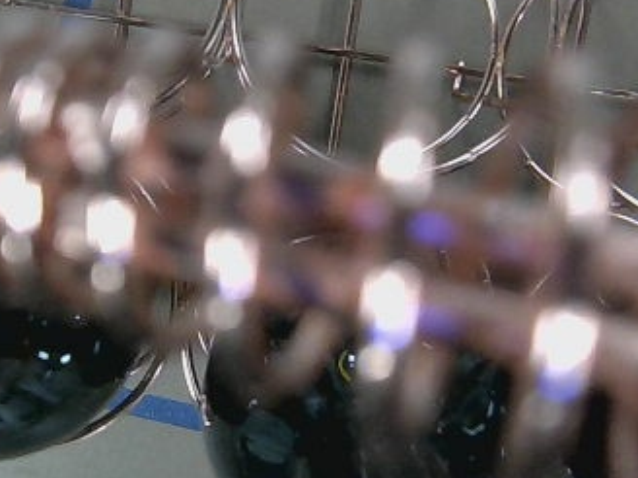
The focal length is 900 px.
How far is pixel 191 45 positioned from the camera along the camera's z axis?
1.122ft

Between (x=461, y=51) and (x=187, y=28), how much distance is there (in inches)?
4.17

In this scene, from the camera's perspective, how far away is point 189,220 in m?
0.153

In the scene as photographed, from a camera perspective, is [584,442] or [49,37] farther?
[49,37]

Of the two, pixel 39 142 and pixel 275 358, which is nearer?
pixel 39 142

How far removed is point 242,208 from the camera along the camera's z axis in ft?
0.504

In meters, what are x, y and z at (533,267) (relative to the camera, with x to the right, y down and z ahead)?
(0.035, 0.005, 0.152)

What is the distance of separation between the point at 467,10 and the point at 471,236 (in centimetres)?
21.2

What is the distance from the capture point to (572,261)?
0.482ft

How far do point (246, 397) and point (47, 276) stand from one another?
5.4 centimetres

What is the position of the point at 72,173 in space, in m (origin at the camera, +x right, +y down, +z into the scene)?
(-0.042, -0.011, 0.152)

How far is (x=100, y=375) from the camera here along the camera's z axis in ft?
0.632

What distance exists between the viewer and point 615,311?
141 millimetres

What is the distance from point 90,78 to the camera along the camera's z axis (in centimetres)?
16.4

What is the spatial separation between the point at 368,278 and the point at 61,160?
0.057 meters

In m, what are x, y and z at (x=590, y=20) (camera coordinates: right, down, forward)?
(0.105, -0.085, 0.353)

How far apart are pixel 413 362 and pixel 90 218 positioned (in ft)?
0.242

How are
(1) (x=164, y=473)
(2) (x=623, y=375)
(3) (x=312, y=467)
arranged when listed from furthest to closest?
(1) (x=164, y=473)
(3) (x=312, y=467)
(2) (x=623, y=375)

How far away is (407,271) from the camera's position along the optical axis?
155mm

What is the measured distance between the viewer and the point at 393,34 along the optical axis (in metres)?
0.347

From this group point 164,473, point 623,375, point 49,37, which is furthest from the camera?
point 164,473

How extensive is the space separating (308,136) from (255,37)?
43mm

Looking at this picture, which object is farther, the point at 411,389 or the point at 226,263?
the point at 411,389
